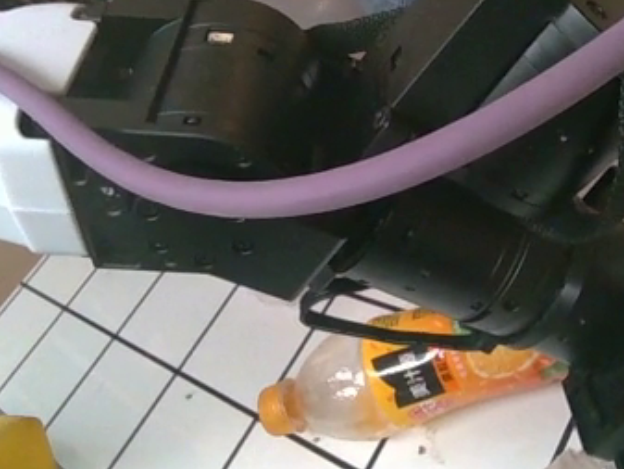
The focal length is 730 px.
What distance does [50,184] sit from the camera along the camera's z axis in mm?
199

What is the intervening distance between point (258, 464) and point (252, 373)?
0.229 ft

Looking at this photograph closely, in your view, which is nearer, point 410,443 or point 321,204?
point 321,204

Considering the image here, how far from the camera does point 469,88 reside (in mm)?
181

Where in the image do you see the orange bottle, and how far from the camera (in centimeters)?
(430,377), 37.5 centimeters

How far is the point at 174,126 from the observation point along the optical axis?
0.185 meters

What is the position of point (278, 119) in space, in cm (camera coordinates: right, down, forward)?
(-0.9, -3.1, 20.0)

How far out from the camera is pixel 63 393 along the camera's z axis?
2.078 ft

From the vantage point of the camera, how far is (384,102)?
19.6 centimetres

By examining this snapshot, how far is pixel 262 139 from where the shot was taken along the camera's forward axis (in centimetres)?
19.1

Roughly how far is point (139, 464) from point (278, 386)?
15.5 cm

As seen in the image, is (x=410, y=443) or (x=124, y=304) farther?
(x=124, y=304)

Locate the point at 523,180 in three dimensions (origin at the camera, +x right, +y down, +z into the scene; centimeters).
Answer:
(5.7, -1.4, 19.2)

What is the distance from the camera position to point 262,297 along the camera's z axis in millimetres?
538

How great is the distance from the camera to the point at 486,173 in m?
0.194

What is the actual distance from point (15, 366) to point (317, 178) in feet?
2.044

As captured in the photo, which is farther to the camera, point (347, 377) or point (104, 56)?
point (347, 377)

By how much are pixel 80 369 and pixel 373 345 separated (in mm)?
340
